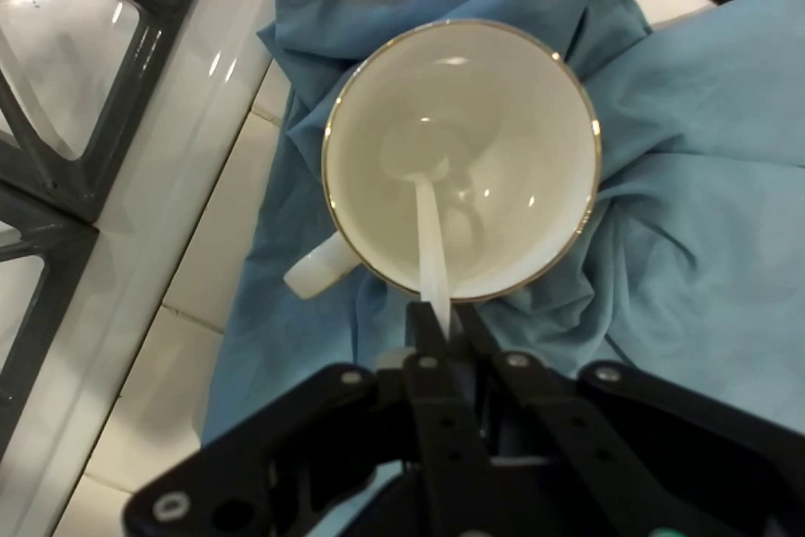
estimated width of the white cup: 9 centimetres
